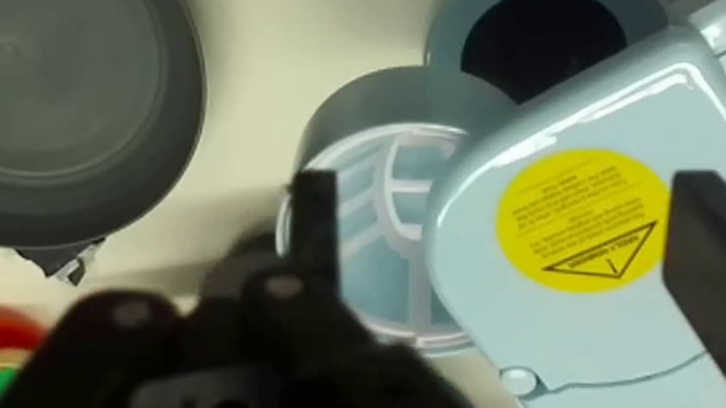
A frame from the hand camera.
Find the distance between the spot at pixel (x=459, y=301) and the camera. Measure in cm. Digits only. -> 40.0
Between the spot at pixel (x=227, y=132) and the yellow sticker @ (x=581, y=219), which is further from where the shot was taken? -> spot at pixel (x=227, y=132)
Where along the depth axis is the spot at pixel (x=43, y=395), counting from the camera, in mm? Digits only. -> 103
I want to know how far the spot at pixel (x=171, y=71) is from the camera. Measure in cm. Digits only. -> 59.2
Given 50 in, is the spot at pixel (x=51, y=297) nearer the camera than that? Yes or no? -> Yes.
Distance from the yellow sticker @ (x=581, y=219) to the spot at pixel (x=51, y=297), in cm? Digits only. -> 46.8
